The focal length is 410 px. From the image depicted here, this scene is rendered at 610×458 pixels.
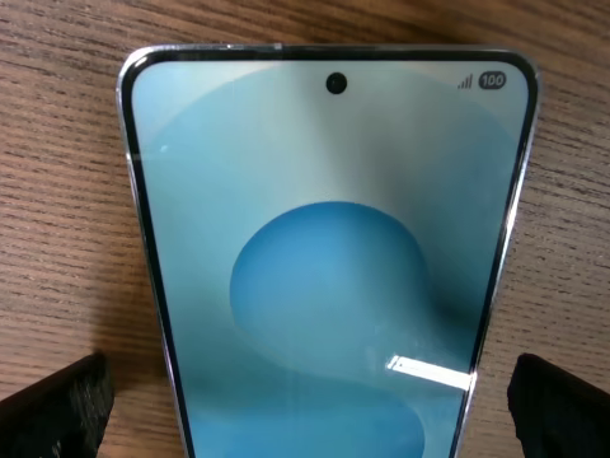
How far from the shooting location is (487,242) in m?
0.082

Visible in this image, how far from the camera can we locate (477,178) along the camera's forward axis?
0.248 feet

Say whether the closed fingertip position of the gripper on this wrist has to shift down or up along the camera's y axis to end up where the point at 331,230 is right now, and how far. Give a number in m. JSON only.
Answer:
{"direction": "up", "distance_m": 0.034}

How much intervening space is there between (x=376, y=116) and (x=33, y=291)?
0.257ft

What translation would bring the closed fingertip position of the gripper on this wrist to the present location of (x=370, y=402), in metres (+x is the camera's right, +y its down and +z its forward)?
(0.014, 0.007, 0.002)

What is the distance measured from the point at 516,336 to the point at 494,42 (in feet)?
0.233

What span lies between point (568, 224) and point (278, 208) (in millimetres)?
66

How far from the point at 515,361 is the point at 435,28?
85mm

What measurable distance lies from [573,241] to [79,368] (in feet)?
0.365

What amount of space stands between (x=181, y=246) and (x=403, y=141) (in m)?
0.045

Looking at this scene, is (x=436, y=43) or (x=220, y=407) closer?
(x=436, y=43)

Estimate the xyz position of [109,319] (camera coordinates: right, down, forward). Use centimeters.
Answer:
(-4.3, 2.0, 9.2)

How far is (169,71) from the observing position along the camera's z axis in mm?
65

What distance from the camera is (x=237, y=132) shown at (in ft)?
0.229

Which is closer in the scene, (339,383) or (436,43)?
(436,43)

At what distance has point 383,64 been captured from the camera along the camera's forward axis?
0.218 ft

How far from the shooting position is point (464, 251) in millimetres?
82

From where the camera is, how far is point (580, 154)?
0.084 metres

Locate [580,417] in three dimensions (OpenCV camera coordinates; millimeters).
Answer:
(48, 33, 70)

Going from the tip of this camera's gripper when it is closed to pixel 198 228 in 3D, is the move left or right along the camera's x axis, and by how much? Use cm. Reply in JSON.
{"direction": "left", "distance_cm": 2.1}

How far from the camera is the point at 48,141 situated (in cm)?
7.5

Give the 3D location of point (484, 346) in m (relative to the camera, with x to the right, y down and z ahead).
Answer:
(0.046, 0.030, 0.104)

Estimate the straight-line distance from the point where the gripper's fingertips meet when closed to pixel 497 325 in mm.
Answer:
48

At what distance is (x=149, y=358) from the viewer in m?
0.097
